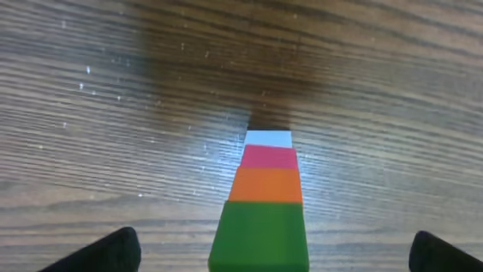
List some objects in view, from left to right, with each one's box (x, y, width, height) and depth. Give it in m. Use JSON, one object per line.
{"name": "orange block", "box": [229, 166, 73, 37], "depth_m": 0.103}
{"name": "pink block", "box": [241, 145, 58, 25], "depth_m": 0.125}
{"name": "light blue block", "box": [244, 130, 49, 18], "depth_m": 0.153}

